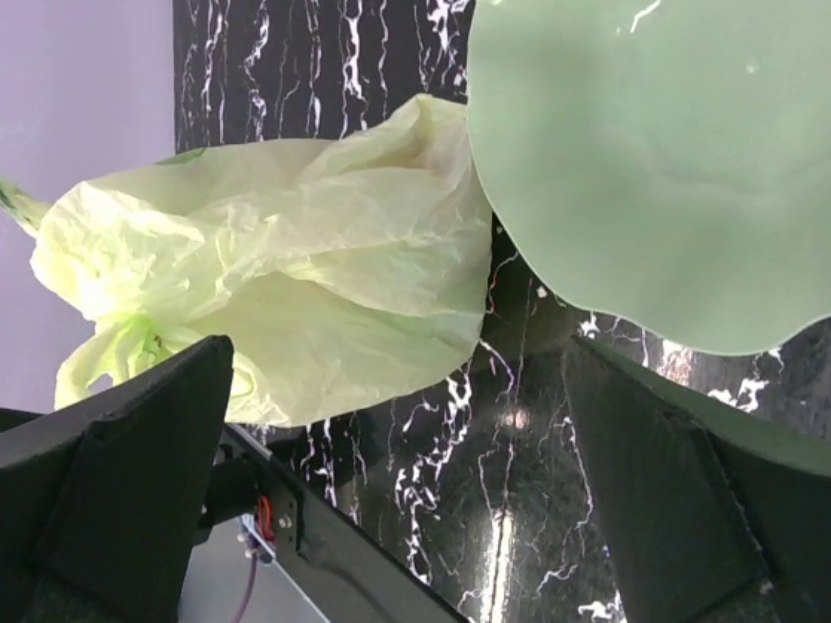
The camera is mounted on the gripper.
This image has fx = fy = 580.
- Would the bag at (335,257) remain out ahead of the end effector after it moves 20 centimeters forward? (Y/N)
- N
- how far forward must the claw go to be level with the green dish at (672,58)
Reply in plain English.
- The fingertips would draw even with the green dish at (672,58) after a forward move of 17.0 centimeters.
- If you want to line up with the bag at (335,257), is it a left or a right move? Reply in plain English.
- To bring the tool in line with the bag at (335,257), nudge it left.
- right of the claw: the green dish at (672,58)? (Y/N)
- Y
